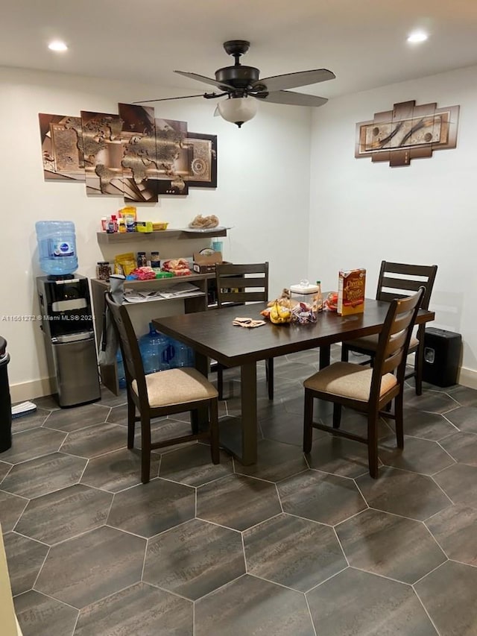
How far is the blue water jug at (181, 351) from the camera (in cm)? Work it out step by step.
Opposite edges: (173, 339), (173, 367)
Real size ~ 26.3 cm
Apparent size = 367 - 339 = 28 px
Focal length ~ 450 px
Distance = focal length * real size / apparent size = 450 * 26.3 / 28 = 422.7 cm
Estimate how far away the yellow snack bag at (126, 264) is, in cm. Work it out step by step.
Opposite edges: (125, 253), (125, 276)
Real size ~ 19.2 cm
Apparent size = 276 - 253 = 23 px
Distance = focal length * real size / apparent size = 450 * 19.2 / 23 = 375.7 cm
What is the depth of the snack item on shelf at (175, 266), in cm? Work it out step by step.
Opposite edges: (162, 269), (190, 265)
Real size ~ 24.5 cm
Apparent size = sqrt((190 - 162)**2 + (269 - 265)**2) = 28 px
Distance = focal length * real size / apparent size = 450 * 24.5 / 28 = 393.8 cm
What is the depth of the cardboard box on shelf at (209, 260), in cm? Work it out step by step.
Opposite edges: (193, 262), (223, 262)
Real size ~ 26.7 cm
Apparent size = 223 - 193 = 30 px
Distance = focal length * real size / apparent size = 450 * 26.7 / 30 = 400.5 cm
